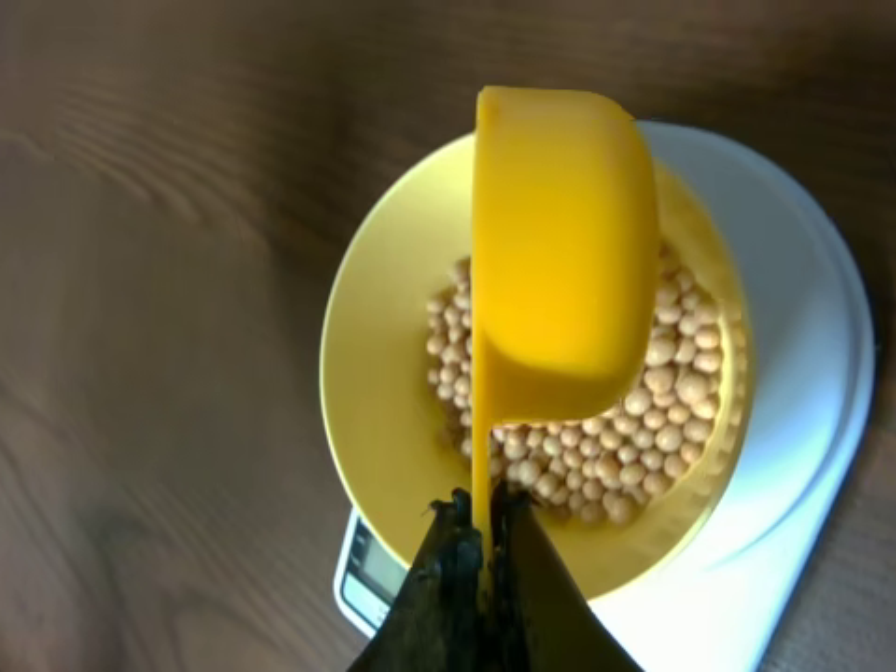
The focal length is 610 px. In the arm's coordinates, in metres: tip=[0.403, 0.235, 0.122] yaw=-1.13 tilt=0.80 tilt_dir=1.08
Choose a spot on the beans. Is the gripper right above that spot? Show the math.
Beans: pixel (678, 391)
Spot straight below the gripper: (625, 512)
Offset right in the picture ~ 0.015 m
Offset up in the picture ~ 0.032 m
Picture right, in the arm's axes = (cos(yaw), sin(yaw)) = (cos(-1.13), sin(-1.13)) = (0.427, -0.904)
Picture up, in the arm's axes = (-sin(yaw), cos(yaw)) = (0.904, 0.427)
Move = offset right * picture right + offset up * picture up = 0.015 * (0.427, -0.904) + 0.032 * (0.904, 0.427) = (0.035, 0.000) m
New position = tip + move = (0.403, 0.235) + (0.035, 0.000) = (0.438, 0.235) m
Distance to move = sqrt(0.035**2 + 0.000**2) = 0.035 m
Lined up (within 0.02 m)? 0.035 >= 0.02, so no
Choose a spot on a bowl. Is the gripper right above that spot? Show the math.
Bowl: pixel (379, 280)
Spot straight below the gripper: (625, 512)
Offset right in the picture ~ -0.066 m
Offset up in the picture ~ 0.068 m
Picture right, in the arm's axes = (cos(yaw), sin(yaw)) = (cos(-1.13), sin(-1.13)) = (0.427, -0.904)
Picture up, in the arm's axes = (-sin(yaw), cos(yaw)) = (0.904, 0.427)
Move = offset right * picture right + offset up * picture up = -0.066 * (0.427, -0.904) + 0.068 * (0.904, 0.427) = (0.033, 0.089) m
New position = tip + move = (0.403, 0.235) + (0.033, 0.089) = (0.436, 0.324) m
Distance to move = sqrt(0.033**2 + 0.089**2) = 0.095 m
Lined up (within 0.02 m)? 0.095 >= 0.02, so no
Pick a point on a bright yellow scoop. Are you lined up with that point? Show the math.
Bright yellow scoop: pixel (564, 243)
Spot straight below the gripper: (625, 512)
Offset right in the picture ~ 0.018 m (as if seen from straight overhead; perspective puts the point's pixel left of the landing spot)
Offset up in the picture ~ 0.048 m
Picture right, in the arm's axes = (cos(yaw), sin(yaw)) = (cos(-1.13), sin(-1.13)) = (0.427, -0.904)
Picture up, in the arm's axes = (-sin(yaw), cos(yaw)) = (0.904, 0.427)
Move = offset right * picture right + offset up * picture up = 0.018 * (0.427, -0.904) + 0.048 * (0.904, 0.427) = (0.051, 0.004) m
New position = tip + move = (0.403, 0.235) + (0.051, 0.004) = (0.454, 0.239) m
Distance to move = sqrt(0.051**2 + 0.004**2) = 0.051 m
Lined up (within 0.02 m)? 0.051 >= 0.02, so no
